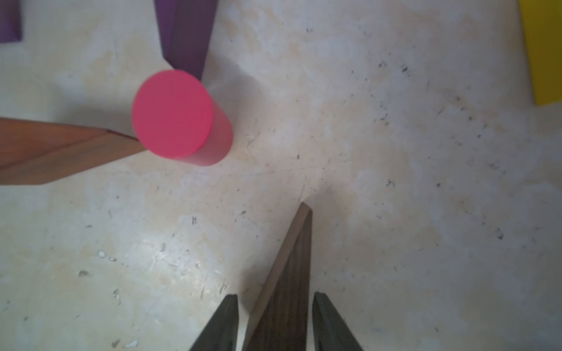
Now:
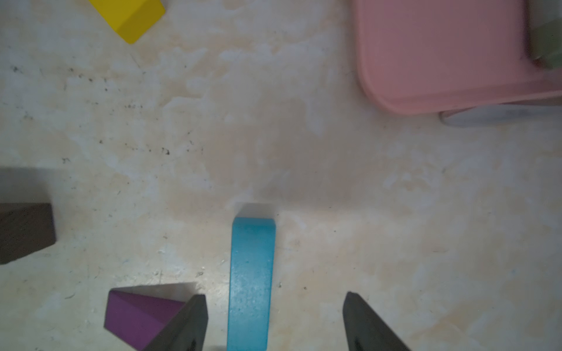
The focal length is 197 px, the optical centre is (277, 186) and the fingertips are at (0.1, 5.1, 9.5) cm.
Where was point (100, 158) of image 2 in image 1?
[427, 201]
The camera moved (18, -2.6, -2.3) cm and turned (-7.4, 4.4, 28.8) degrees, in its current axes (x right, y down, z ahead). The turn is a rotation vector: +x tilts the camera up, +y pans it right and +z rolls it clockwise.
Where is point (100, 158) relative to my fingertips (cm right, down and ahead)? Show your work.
Match in image 1: (427, 201)
Lens distortion: small
With the camera's turn undone = (427, 201) rotated by (7.4, -4.4, -28.8) degrees = (391, 108)
Shift in x = 391 - 100 = 291 px
Pixels from centre = 391 - 277 = 114 px
Depth = (focal length * move right - pixels from centre * move ahead) / shift = (197 * 18 - 114 * (-2.3)) / 291 = (3546 - (-262.2)) / 291 = 3808.2 / 291 = 13.1 cm
Right of the camera ~ -11.8 cm
Down from the camera ~ -1.7 cm
From the fingertips = (right, down, depth) - fingertips = (-11.8, -1.7, 13.1) - (0.1, 5.1, 9.5) = (-11.9, -6.8, 3.6) cm
Between the fingers? no
